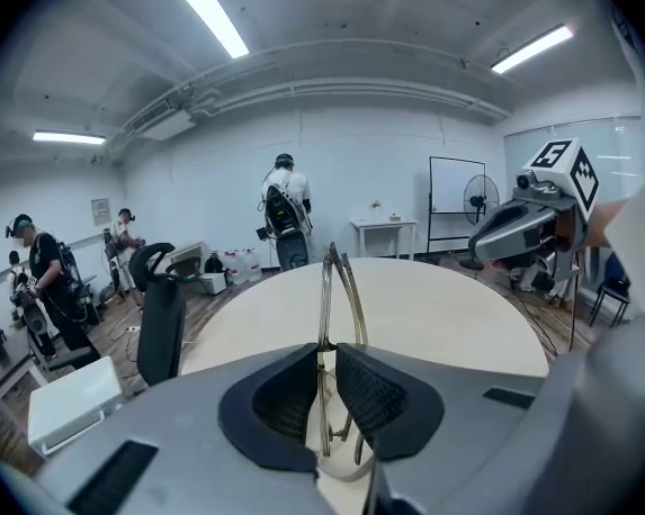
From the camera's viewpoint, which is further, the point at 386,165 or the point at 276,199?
the point at 386,165

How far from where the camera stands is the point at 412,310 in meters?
0.45

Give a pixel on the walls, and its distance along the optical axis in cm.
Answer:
(387, 154), 236.0 cm

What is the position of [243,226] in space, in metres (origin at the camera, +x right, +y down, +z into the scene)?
(-1.316, -0.522, 2.675)

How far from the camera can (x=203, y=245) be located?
107.74 inches

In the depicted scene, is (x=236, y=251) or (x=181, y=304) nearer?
(x=181, y=304)

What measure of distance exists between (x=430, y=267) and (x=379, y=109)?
9.375 ft

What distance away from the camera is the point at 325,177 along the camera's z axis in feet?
8.13

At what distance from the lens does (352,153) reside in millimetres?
2370

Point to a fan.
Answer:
(478, 198)

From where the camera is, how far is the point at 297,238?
1.52m

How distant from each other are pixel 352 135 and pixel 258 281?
8.986ft

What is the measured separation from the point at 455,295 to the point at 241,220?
291.2 cm

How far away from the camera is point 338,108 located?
2.16 metres

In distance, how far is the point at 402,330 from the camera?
15.37 inches

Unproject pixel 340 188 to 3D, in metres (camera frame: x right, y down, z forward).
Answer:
(0.279, -1.077, 2.526)

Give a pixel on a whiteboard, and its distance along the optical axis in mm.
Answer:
(457, 193), 2228 mm

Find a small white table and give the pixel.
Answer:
(383, 225)

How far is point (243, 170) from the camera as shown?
242.4 cm

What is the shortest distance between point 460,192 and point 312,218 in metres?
2.48
